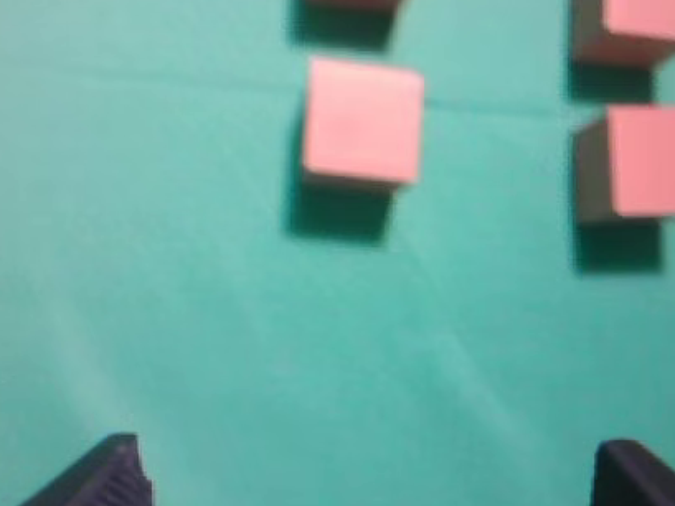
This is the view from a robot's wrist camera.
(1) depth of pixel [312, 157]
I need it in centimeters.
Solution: 22.2 centimeters
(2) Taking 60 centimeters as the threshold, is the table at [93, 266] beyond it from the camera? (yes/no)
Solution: no
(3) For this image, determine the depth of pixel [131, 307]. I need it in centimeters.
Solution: 24.3 centimeters
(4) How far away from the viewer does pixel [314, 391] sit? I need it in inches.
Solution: 9.7 inches
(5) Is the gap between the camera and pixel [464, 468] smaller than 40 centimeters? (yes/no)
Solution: yes
